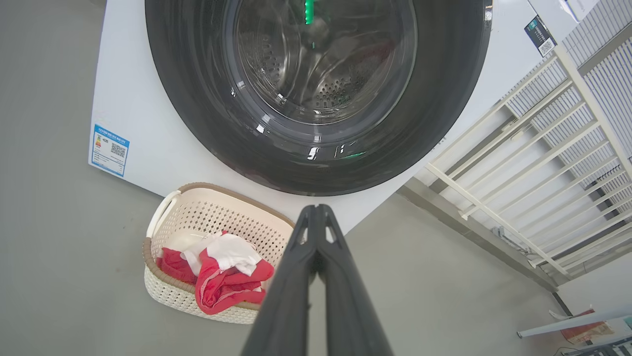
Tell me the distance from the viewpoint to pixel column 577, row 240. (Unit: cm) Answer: Somewhere near 177.8 cm.
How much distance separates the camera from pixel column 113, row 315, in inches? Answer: Around 14.6 in.
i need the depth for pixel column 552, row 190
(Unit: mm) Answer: I'd estimate 1559 mm.
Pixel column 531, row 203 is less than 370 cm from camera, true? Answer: Yep.
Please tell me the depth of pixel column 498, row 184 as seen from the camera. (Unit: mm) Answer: About 1568 mm from the camera.
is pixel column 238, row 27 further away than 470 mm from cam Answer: Nope.
